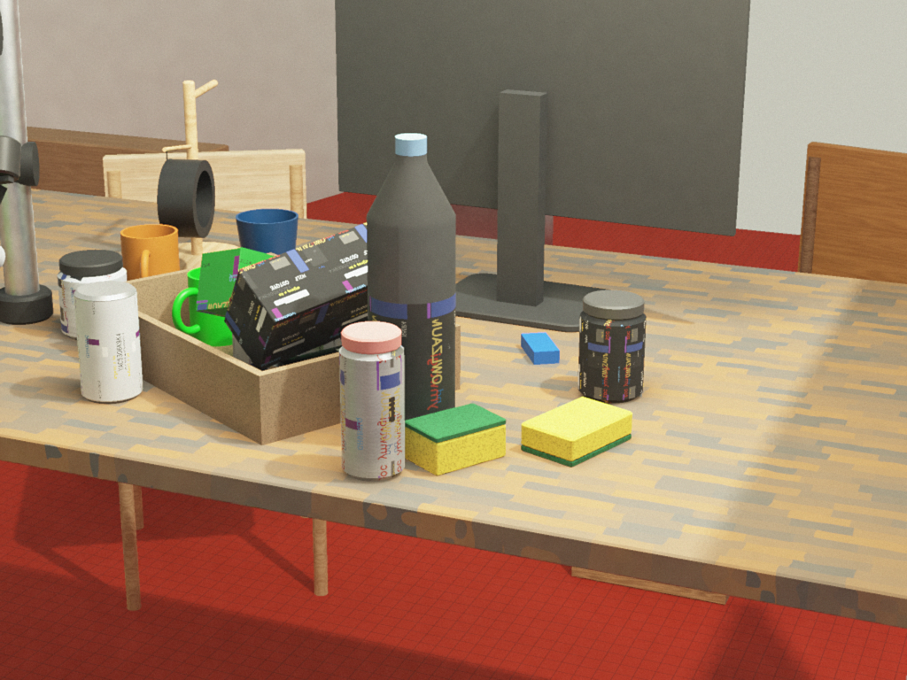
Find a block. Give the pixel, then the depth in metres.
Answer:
[539,348], 1.821 metres

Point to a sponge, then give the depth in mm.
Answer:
(576,431), 1539 mm

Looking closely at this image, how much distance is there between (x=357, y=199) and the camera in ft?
21.32

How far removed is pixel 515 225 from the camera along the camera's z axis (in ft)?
6.47

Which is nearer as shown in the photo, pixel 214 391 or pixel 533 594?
pixel 214 391

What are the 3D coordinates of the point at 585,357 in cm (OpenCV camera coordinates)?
(14.2, 1.9, 169.2)

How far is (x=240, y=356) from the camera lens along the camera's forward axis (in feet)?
5.86

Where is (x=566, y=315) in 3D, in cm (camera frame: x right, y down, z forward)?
(14.2, -3.1, 195.9)

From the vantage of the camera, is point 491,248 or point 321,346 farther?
point 491,248

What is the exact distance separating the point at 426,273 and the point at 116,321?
0.37m

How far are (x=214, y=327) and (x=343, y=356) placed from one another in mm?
430

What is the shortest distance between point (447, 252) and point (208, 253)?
0.34 meters

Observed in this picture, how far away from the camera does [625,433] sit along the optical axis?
5.213ft

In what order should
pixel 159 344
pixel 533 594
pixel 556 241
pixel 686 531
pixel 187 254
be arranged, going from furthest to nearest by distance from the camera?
pixel 556 241
pixel 533 594
pixel 187 254
pixel 159 344
pixel 686 531

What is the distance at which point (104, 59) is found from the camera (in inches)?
212.44

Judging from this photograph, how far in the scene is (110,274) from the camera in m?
1.87

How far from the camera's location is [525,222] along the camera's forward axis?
1966mm

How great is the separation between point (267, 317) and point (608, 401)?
384 mm

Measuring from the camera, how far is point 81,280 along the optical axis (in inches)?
73.25
